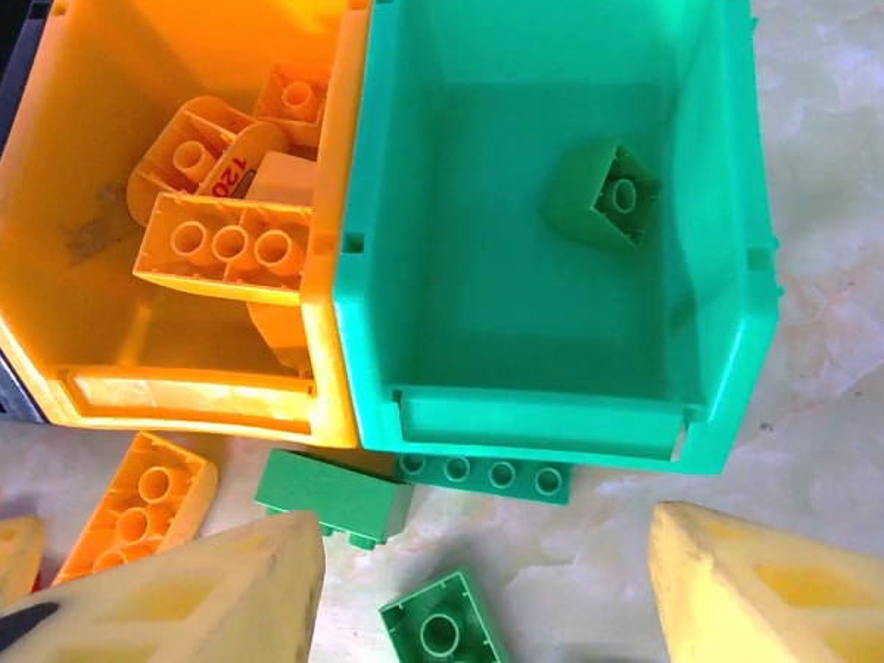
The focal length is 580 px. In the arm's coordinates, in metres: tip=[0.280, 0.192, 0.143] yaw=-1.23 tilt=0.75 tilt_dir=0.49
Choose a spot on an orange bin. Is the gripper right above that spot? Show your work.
Orange bin: at (114, 349)
Where the gripper would land: (530, 508)
Offset right in the picture ≈ -0.165 m
Offset up in the picture ≈ 0.063 m
Picture right, in the arm's axes = (cos(yaw), sin(yaw)) = (cos(-1.23), sin(-1.23)) = (0.334, -0.942)
Picture up, in the arm's axes = (-sin(yaw), cos(yaw)) = (0.942, 0.334)
Move = offset right * picture right + offset up * picture up = -0.165 * (0.334, -0.942) + 0.063 * (0.942, 0.334) = (0.004, 0.176) m
New position = tip + move = (0.280, 0.192) + (0.004, 0.176) = (0.284, 0.368) m
Distance to move = sqrt(0.004^2 + 0.176^2) = 0.176 m
Lined up (within 0.02 m)? 0.176 >= 0.02, so no
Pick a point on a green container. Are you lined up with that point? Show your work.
Green container: at (504, 339)
Where the gripper would land: (530, 508)
Offset right in the picture ≈ -0.008 m
Offset up in the picture ≈ 0.065 m
Picture right, in the arm's axes = (cos(yaw), sin(yaw)) = (cos(-1.23), sin(-1.23)) = (0.334, -0.942)
Picture up, in the arm's axes = (-sin(yaw), cos(yaw)) = (0.942, 0.334)
Move = offset right * picture right + offset up * picture up = -0.008 * (0.334, -0.942) + 0.065 * (0.942, 0.334) = (0.059, 0.029) m
New position = tip + move = (0.280, 0.192) + (0.059, 0.029) = (0.339, 0.221) m
Distance to move = sqrt(0.059^2 + 0.029^2) = 0.066 m
Lined up (within 0.02 m)? 0.066 >= 0.02, so no
